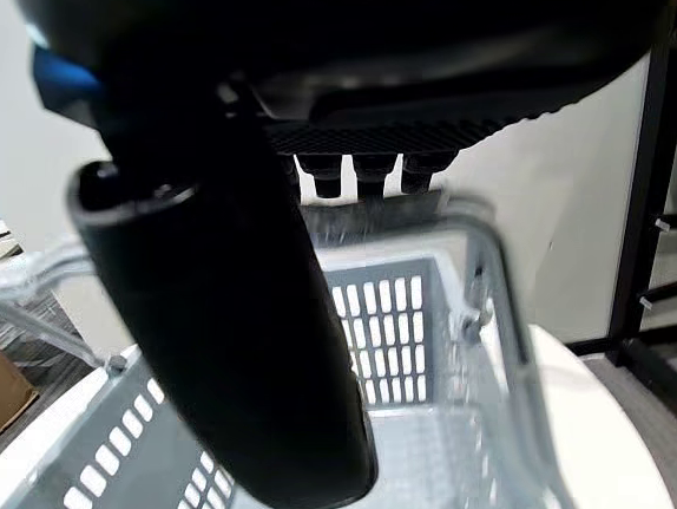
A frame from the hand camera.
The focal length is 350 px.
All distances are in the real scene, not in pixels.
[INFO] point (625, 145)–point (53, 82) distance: 88.5 cm
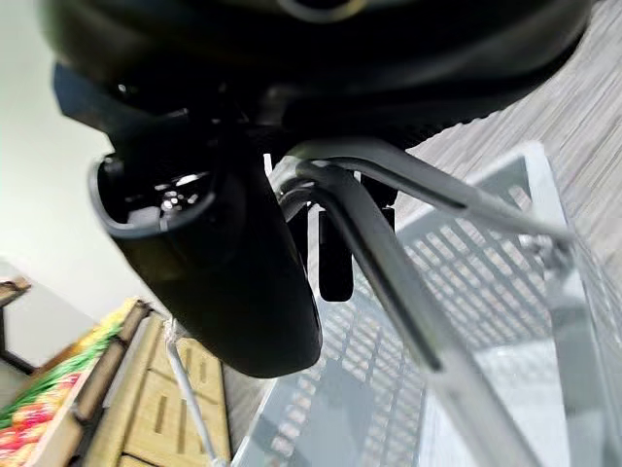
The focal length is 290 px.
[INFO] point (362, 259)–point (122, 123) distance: 6.0 cm
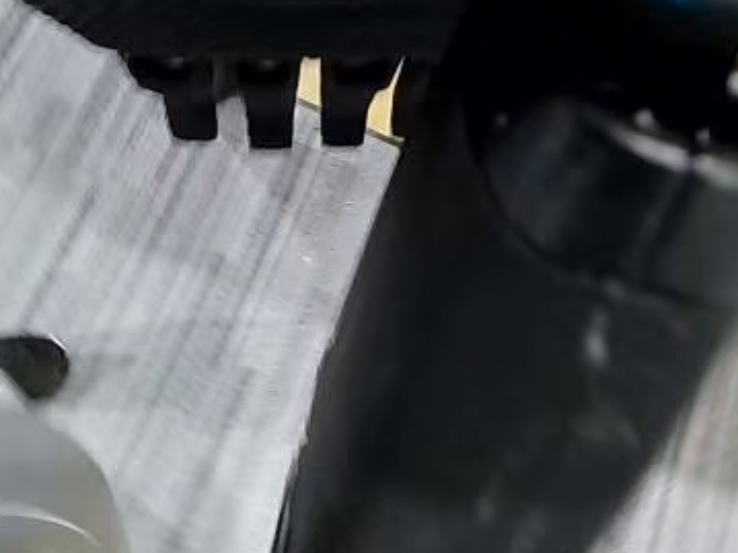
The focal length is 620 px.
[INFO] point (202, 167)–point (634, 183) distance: 63.1 cm
